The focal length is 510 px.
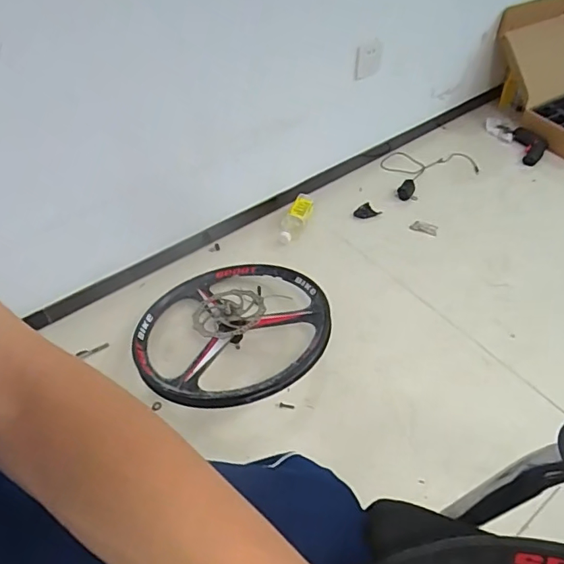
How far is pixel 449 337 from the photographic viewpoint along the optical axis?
1131mm

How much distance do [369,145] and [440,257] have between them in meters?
0.467

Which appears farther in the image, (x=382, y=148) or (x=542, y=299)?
(x=382, y=148)

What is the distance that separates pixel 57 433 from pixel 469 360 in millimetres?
990

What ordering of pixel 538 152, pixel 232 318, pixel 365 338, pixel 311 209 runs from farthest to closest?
pixel 538 152 → pixel 311 209 → pixel 365 338 → pixel 232 318

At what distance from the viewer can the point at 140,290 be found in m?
1.242

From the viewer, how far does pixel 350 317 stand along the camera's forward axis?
124.1 cm

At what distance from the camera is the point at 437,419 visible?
103.3 cm

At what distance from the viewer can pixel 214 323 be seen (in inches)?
40.86

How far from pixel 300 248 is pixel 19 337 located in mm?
1060

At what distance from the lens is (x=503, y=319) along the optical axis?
121.8 cm

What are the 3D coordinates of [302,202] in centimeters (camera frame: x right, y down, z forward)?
(5.4, -21.5, 136.6)

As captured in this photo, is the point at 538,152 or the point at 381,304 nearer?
the point at 381,304

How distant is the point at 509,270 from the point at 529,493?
107.7 centimetres

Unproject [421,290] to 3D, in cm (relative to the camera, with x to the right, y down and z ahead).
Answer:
(33.9, 2.2, 123.0)

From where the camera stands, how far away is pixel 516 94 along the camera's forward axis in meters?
1.928

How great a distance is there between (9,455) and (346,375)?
0.829 metres

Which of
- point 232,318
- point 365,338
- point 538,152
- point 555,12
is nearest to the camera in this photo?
point 232,318

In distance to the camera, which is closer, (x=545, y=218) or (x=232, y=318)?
(x=232, y=318)

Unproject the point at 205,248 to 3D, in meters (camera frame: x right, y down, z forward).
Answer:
(-0.204, -0.088, 1.342)

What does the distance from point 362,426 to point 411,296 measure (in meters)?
0.340

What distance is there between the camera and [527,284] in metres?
1.343

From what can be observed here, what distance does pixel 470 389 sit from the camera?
1069 mm
